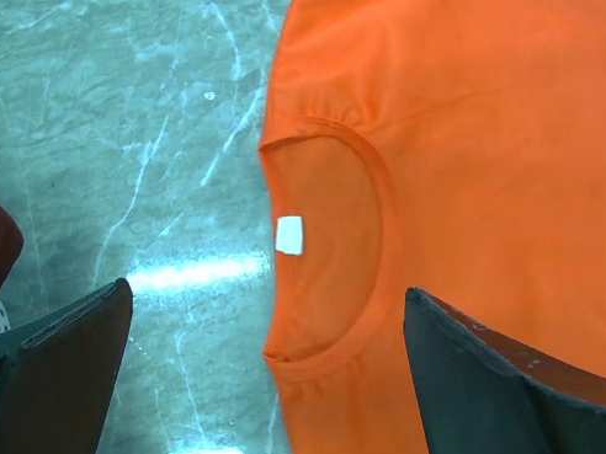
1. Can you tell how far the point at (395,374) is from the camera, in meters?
0.317m
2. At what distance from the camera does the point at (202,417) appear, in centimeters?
31.1cm
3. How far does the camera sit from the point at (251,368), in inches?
12.5in
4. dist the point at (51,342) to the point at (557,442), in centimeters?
9.3cm
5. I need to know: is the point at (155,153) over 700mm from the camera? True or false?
false
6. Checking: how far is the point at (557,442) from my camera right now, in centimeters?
6.5cm
